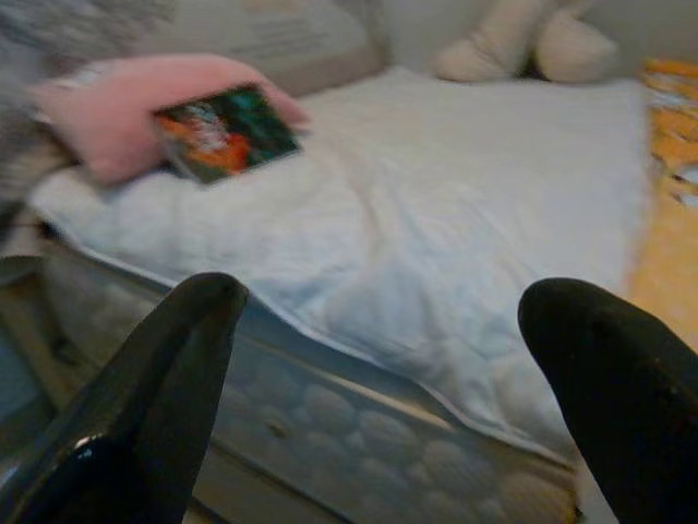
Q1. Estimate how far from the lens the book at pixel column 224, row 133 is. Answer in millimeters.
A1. 684

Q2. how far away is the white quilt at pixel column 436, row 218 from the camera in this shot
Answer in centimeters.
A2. 50.5

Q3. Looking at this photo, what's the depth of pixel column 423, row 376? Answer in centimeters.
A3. 37.1

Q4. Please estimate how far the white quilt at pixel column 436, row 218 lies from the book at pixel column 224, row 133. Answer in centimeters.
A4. 37.3

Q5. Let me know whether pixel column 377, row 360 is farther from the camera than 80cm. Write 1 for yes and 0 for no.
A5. 0

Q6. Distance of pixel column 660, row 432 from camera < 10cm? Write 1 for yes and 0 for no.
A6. 1

